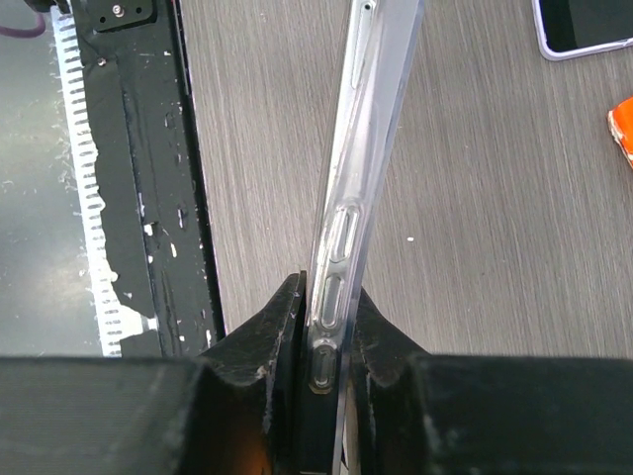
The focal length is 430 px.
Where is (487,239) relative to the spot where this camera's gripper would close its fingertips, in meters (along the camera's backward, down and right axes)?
(-0.227, -0.015, 0.150)

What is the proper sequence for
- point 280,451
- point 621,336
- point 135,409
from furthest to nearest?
1. point 621,336
2. point 280,451
3. point 135,409

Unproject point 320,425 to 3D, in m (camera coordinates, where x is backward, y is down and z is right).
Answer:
(-0.092, 0.040, 0.001)

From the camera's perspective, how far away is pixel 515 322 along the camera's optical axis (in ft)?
1.224

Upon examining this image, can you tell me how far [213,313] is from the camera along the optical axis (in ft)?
1.404

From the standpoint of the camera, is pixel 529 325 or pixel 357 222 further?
pixel 529 325

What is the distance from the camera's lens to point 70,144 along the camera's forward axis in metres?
0.451

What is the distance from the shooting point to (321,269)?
94 mm

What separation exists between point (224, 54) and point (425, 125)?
208mm

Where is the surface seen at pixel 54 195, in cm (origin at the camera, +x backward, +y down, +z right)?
(-45.6, -4.4, -27.5)

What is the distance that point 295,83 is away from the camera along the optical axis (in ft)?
1.336

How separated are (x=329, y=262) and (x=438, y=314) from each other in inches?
12.55

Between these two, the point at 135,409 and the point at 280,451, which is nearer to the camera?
the point at 135,409

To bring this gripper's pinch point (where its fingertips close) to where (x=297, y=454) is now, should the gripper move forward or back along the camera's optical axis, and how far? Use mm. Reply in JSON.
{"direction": "back", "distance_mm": 57}

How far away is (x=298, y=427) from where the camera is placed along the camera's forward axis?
92 millimetres

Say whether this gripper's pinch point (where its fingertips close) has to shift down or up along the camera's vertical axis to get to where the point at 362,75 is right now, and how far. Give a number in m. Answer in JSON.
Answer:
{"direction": "up", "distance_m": 0.052}

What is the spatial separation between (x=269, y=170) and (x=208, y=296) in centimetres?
13.8

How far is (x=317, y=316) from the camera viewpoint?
94 mm

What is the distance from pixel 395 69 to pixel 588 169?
0.345 metres

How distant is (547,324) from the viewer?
1.207 feet

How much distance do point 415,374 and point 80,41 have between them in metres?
0.524

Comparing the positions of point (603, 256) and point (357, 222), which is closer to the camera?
point (357, 222)

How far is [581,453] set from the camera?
0.030m

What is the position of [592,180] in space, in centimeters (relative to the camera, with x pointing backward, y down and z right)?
(-35.8, -4.9, 23.9)

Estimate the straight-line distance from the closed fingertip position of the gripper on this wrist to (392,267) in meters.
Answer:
0.253

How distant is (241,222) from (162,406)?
0.393m

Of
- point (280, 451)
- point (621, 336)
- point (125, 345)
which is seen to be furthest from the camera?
point (125, 345)
